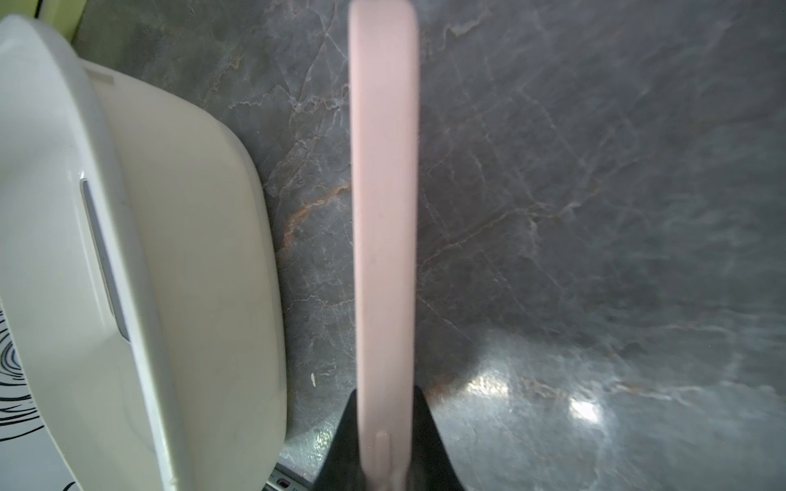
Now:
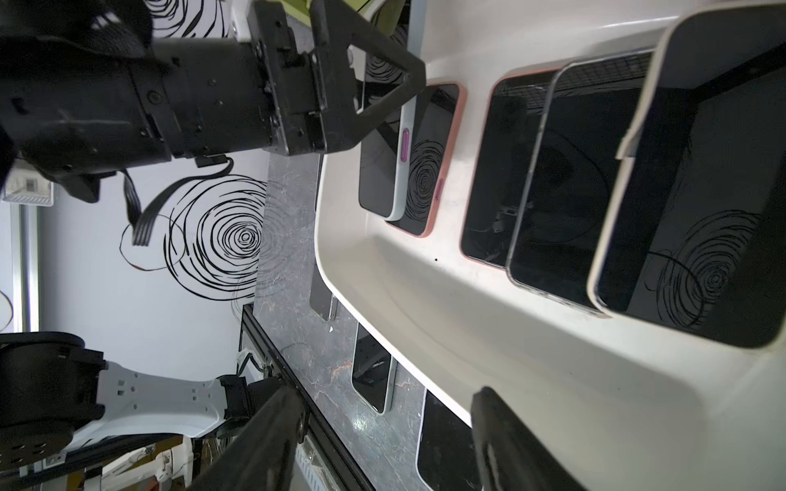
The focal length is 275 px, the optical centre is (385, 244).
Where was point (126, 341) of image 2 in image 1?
out of view
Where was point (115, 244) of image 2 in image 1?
out of view
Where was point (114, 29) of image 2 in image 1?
out of view
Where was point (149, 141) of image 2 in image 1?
out of view
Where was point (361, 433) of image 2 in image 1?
out of view
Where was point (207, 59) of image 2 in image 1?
out of view
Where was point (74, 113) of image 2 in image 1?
out of view
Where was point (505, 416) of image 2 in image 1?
on the gripper
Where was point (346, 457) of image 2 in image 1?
out of view
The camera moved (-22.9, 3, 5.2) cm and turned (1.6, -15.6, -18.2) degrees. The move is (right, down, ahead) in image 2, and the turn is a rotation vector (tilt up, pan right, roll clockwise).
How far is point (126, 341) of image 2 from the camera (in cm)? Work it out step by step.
In image 1: out of view, so can't triangulate
Estimated depth ≈ 63.2 cm
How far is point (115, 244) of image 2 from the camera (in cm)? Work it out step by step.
In image 1: out of view, so can't triangulate
Estimated depth ≈ 58.3 cm
